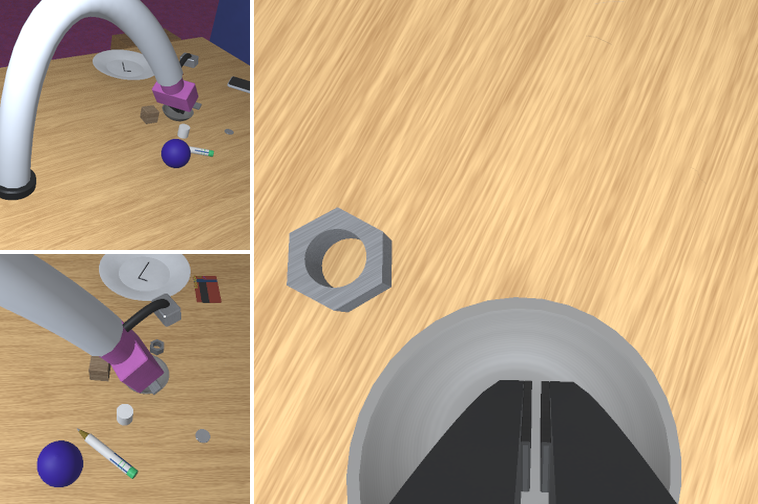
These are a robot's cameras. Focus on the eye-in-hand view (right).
1. Say whether the bowl near (x=491, y=356) is located less than 0.2 m from the camera that shot this. Reply YES or NO.
YES.
2. Judging from the image, how far is the bowl near (x=491, y=356) from the nut near (x=315, y=249)? Answer in m.
0.061 m.
3. Depth estimate for the point at (x=756, y=376), please. Answer in m.
0.139 m.
4. Give me the depth of the nut near (x=315, y=249). Answer in m.
0.130 m.
